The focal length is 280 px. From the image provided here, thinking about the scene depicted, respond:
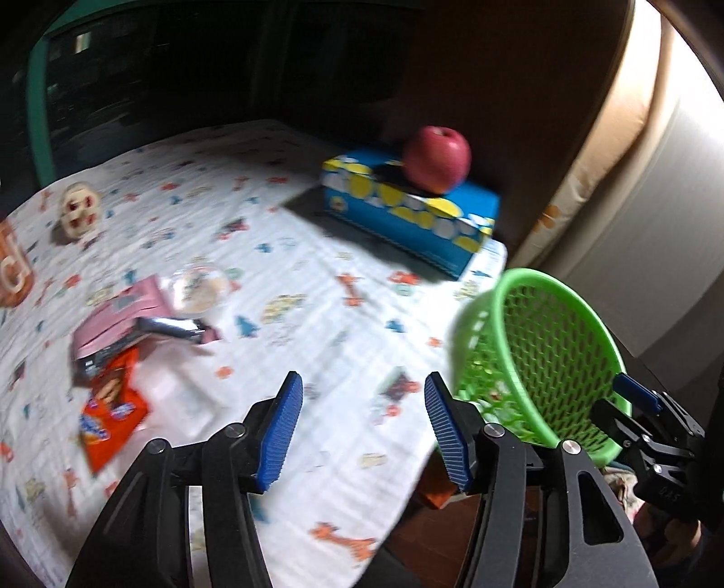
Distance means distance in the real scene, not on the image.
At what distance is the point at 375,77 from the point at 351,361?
0.597 meters

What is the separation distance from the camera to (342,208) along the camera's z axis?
0.367 meters

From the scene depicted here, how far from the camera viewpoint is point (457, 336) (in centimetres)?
28.9

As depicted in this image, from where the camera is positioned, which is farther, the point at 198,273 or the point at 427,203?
the point at 427,203

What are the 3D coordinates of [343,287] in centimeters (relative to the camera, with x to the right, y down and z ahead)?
(-1.9, -2.2, 30.7)

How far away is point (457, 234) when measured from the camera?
299 mm

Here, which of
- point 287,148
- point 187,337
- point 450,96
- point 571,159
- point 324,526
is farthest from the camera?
point 287,148

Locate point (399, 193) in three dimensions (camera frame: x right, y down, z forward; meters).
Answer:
(0.045, -0.133, 0.305)

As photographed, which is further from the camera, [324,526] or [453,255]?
[453,255]

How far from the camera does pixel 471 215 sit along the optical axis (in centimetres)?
29.9

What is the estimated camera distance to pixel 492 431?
0.072m

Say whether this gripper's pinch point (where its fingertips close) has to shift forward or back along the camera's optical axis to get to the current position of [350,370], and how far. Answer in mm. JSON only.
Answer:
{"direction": "forward", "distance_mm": 115}

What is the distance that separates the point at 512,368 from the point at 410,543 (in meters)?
0.710

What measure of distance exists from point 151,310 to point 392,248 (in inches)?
11.66

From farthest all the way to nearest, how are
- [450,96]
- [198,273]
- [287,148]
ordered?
[287,148] > [450,96] > [198,273]

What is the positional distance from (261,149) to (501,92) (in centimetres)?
48.3

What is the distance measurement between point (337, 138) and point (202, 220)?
440 millimetres

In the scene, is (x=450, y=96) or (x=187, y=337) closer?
(x=187, y=337)

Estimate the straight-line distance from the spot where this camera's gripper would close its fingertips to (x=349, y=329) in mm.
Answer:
144

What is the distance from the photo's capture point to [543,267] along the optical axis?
2.560ft

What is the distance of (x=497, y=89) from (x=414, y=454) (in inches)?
18.65

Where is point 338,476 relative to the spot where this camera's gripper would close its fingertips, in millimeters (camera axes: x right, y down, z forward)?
(-17, 93, 53)

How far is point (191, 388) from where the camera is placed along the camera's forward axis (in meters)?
0.201

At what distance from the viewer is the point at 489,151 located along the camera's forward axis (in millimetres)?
348

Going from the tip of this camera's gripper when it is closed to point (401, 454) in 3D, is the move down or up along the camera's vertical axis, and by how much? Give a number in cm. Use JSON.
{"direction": "down", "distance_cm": 8.4}

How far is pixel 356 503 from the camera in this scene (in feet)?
0.562

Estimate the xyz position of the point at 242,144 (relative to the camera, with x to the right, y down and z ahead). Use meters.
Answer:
(-0.269, -0.371, 0.513)
